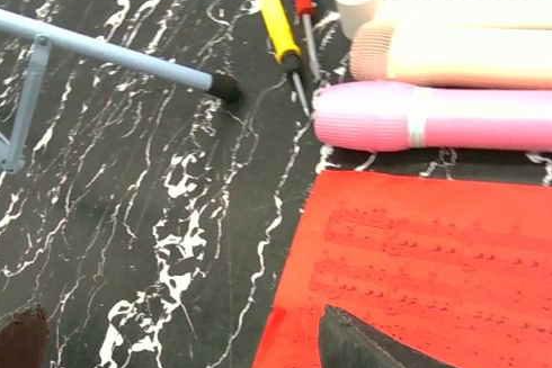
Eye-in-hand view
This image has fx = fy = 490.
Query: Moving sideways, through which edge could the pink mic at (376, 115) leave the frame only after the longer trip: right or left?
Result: left
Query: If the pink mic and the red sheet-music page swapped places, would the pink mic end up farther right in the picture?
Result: yes
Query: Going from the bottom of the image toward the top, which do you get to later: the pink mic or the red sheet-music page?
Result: the pink mic
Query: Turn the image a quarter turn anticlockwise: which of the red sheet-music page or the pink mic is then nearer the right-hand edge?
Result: the red sheet-music page
